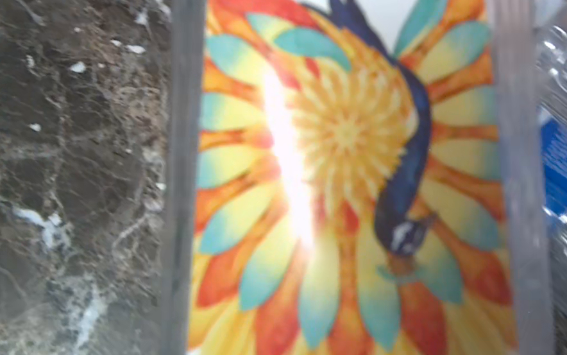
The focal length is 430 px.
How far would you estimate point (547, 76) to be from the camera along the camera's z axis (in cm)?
19.5

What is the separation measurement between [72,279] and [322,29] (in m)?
0.202

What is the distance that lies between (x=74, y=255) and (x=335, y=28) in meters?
0.203

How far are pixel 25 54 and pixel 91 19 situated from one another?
38 millimetres

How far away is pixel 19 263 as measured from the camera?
0.225 m

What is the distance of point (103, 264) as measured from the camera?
224 mm

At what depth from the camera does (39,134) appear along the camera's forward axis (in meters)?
0.243

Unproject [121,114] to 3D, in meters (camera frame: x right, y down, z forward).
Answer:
(-0.084, -0.033, 0.246)

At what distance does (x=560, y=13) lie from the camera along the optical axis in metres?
0.194

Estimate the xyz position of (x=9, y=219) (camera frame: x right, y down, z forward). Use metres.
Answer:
(-0.127, 0.016, 0.231)

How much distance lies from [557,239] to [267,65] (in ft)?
0.553

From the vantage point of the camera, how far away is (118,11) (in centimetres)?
26.5

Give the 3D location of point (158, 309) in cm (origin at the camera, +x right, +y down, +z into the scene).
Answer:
(-5.4, 5.5, 21.7)

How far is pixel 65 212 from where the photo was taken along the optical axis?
0.232 meters

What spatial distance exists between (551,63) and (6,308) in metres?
0.275

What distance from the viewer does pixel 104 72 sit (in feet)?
0.832

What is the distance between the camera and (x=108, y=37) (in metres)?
0.260
